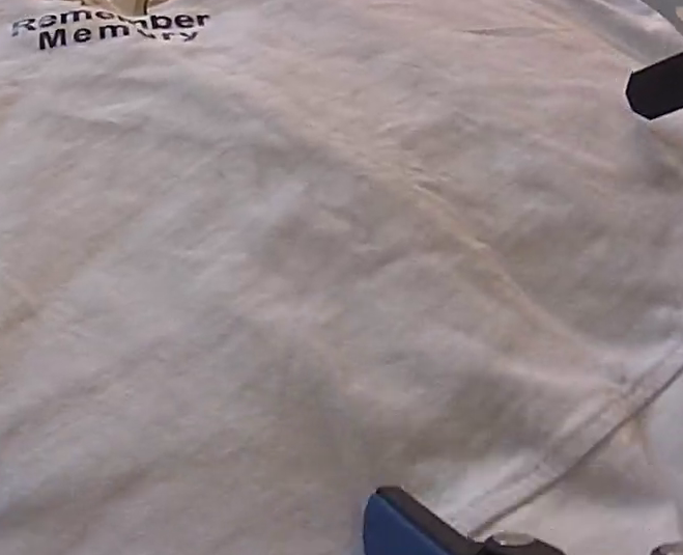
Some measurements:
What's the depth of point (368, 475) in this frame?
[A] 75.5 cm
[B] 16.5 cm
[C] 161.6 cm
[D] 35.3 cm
[B]
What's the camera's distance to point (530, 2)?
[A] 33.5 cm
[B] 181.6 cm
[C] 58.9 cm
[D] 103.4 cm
[A]
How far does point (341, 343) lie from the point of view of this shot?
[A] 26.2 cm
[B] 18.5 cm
[B]
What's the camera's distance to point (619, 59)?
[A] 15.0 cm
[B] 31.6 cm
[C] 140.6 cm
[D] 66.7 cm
[B]
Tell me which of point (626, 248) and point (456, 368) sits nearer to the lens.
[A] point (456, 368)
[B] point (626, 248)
[A]
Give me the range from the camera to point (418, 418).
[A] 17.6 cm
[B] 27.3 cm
[A]
